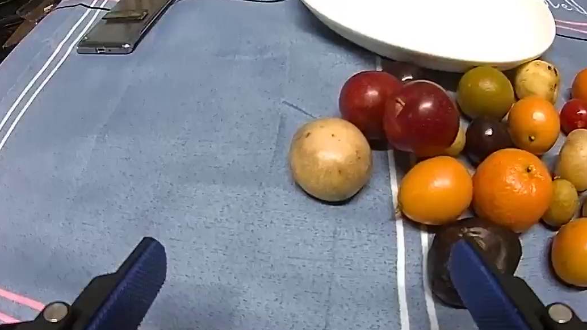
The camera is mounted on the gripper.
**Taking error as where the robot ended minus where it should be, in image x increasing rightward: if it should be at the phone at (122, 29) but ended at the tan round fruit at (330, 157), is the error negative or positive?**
positive

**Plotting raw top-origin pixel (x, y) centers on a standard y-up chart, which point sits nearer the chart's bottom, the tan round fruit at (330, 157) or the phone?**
the phone

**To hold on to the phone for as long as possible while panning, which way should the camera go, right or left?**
left

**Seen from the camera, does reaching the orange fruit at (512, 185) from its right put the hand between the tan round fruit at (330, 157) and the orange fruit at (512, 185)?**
no

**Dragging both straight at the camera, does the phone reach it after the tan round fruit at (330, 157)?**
yes

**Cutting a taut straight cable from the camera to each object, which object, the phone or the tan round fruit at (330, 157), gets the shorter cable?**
the tan round fruit

